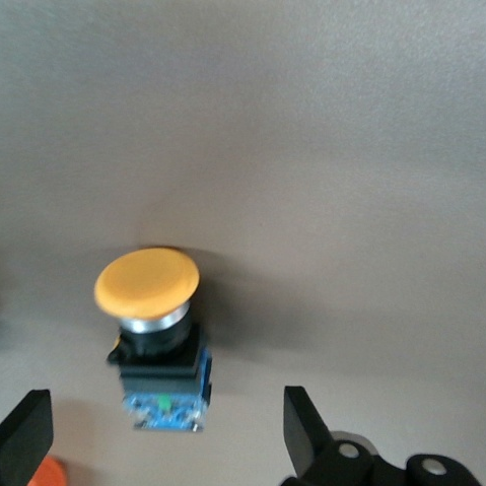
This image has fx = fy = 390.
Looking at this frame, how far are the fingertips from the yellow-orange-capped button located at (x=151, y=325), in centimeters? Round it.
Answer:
Roughly 4 cm
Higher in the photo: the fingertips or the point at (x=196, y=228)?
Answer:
The point at (x=196, y=228)
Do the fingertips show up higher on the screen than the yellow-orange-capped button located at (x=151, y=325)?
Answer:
No
